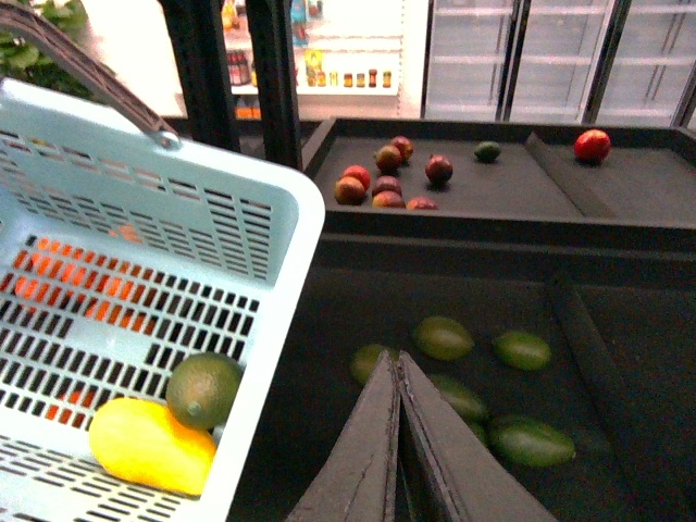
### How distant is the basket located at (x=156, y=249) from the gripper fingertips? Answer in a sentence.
Right now, the basket is 0.441 m from the gripper tips.

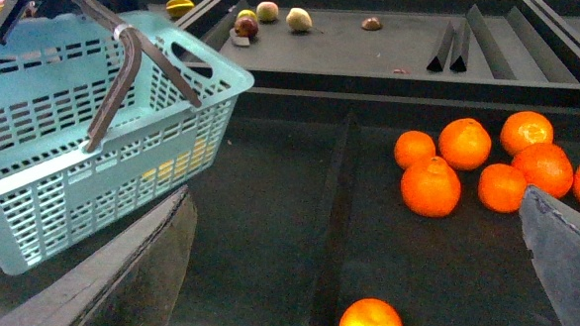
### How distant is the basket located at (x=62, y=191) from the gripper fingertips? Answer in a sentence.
Right now, the basket is 0.409 m from the gripper tips.

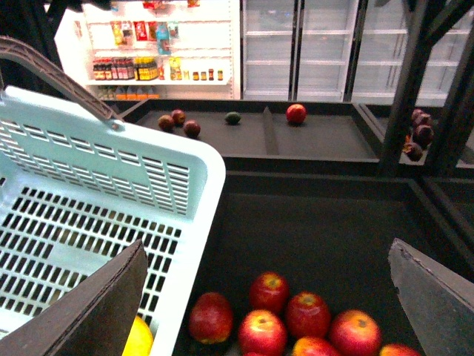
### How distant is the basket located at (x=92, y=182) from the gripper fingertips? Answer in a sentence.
Right now, the basket is 0.405 m from the gripper tips.

